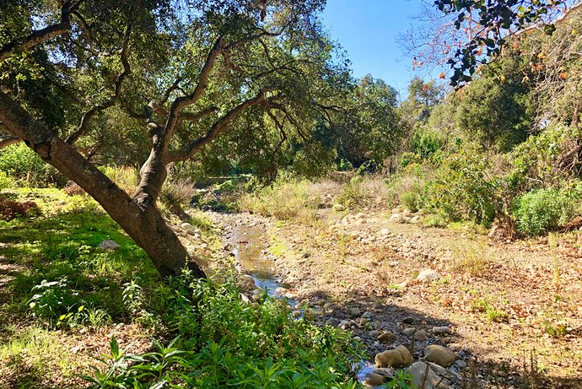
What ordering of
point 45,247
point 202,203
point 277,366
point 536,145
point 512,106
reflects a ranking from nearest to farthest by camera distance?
1. point 277,366
2. point 45,247
3. point 536,145
4. point 512,106
5. point 202,203

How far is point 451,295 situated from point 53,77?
351 inches

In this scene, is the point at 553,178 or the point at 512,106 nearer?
the point at 553,178

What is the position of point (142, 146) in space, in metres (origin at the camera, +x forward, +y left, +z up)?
(10.58, 4.42, 1.44)

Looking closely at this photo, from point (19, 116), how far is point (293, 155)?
537cm

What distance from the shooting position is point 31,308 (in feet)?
12.1

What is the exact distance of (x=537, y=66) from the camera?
4.56 meters

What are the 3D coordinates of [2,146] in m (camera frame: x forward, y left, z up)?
(5.98, 4.84, 0.81)

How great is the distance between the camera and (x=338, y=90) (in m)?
6.51

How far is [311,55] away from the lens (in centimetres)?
652

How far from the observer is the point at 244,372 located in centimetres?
213

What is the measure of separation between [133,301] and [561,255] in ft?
24.8

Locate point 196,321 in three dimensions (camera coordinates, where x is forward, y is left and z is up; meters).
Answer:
(3.41, 0.91, -1.23)

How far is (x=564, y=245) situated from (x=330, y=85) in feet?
18.9

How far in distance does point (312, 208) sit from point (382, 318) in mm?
8907

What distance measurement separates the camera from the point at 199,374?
6.62 feet

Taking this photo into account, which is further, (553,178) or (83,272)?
(553,178)

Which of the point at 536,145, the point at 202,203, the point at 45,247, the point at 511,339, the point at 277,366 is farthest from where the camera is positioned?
the point at 202,203

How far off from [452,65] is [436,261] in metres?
6.13

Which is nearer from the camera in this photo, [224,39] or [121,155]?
[224,39]

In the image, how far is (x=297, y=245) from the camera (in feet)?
34.8

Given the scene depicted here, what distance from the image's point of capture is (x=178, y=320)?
11.9 ft

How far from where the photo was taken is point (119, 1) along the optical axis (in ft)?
14.5
